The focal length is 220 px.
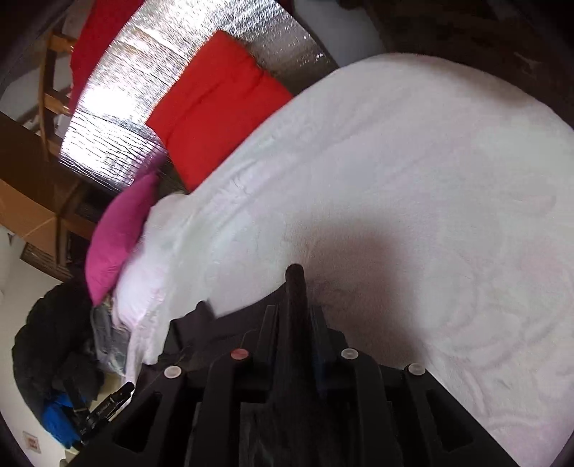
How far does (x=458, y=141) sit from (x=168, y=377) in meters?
0.249

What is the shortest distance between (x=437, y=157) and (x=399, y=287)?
0.115 meters

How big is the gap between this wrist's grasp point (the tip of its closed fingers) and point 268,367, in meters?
0.055

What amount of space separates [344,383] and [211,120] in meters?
0.588

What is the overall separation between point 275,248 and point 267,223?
39 millimetres

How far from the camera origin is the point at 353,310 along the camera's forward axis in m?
0.156

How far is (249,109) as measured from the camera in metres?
0.432

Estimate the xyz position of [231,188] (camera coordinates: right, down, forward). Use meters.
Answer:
(-0.098, -0.106, 0.347)

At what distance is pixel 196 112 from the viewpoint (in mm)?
468

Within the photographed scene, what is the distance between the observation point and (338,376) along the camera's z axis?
0.072 metres

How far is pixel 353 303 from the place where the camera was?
0.158 meters

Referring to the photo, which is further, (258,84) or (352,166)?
(258,84)

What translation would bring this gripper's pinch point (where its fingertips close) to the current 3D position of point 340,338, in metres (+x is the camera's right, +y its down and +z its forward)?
(0.021, 0.001, -0.039)

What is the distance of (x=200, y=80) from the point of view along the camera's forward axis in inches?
16.95

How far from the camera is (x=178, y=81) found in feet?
1.478

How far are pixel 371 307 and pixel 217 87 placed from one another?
1.949ft

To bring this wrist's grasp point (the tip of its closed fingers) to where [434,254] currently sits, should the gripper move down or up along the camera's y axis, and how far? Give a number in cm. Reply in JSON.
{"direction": "up", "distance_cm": 3.5}

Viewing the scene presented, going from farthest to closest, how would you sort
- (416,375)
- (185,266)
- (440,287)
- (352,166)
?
1. (185,266)
2. (352,166)
3. (440,287)
4. (416,375)

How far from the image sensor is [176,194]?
1.785 ft

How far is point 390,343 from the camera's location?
129 millimetres

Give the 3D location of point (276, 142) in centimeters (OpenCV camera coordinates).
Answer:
(-2.2, -17.6, 32.2)

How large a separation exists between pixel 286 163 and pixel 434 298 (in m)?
0.234

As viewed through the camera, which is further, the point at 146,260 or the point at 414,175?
the point at 146,260

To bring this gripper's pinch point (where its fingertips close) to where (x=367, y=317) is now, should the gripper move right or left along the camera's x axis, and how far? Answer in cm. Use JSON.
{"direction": "right", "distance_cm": 5.4}

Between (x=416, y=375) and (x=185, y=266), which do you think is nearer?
(x=416, y=375)

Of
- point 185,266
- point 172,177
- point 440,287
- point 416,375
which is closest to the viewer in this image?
point 416,375

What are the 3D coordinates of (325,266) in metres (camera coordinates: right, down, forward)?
(0.029, 0.012, 0.184)
